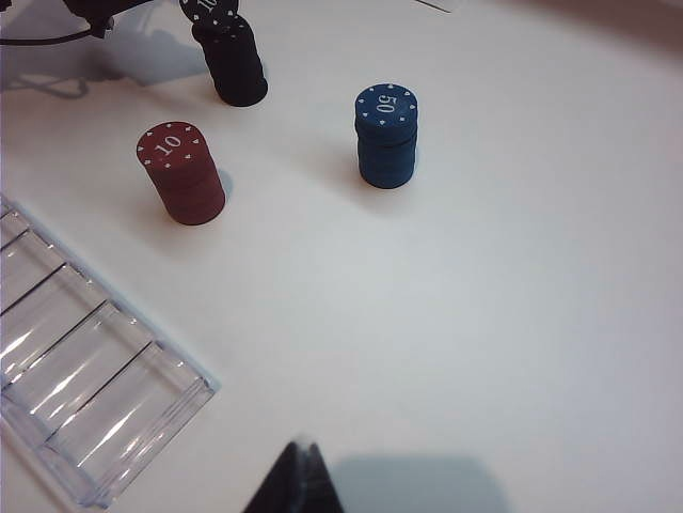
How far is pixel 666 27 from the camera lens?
418 mm

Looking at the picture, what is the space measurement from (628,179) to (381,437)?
0.241 m

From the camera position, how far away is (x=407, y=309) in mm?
286

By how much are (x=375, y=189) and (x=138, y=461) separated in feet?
0.698

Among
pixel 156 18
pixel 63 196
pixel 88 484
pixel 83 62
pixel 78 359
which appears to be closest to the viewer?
pixel 88 484

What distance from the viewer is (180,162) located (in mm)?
279

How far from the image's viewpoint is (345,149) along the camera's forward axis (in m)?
0.354

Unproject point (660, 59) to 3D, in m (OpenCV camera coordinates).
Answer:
(0.255, -0.160, 0.396)

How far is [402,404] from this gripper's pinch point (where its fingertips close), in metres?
0.170

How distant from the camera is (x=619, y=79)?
1.261 ft

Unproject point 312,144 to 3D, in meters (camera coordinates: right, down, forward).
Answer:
(-0.026, -0.081, 0.358)

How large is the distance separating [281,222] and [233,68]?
4.96 inches

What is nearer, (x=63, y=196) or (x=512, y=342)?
(x=512, y=342)

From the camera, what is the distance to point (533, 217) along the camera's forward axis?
31.8 cm

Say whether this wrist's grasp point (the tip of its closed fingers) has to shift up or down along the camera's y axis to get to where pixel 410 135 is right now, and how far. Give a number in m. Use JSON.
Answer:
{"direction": "up", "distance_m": 0.112}

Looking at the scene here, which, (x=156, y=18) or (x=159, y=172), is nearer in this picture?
(x=159, y=172)

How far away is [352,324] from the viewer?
28.1 cm

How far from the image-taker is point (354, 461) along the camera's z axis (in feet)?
0.797

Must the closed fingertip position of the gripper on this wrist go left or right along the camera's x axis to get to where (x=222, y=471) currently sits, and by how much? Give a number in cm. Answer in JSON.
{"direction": "left", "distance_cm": 5.3}

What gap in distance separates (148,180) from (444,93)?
23.2 centimetres

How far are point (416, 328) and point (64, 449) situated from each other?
0.642 feet

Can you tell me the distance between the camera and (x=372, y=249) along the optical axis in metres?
0.308

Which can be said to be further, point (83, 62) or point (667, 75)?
point (83, 62)

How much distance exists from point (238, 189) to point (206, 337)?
10.9cm

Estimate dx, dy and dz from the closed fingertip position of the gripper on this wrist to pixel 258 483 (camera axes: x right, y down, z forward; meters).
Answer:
(-0.035, 0.075, 0.143)

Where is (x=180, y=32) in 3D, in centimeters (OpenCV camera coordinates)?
(-14.8, -19.7, 43.3)

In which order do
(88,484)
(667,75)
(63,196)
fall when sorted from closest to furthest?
(88,484) → (63,196) → (667,75)
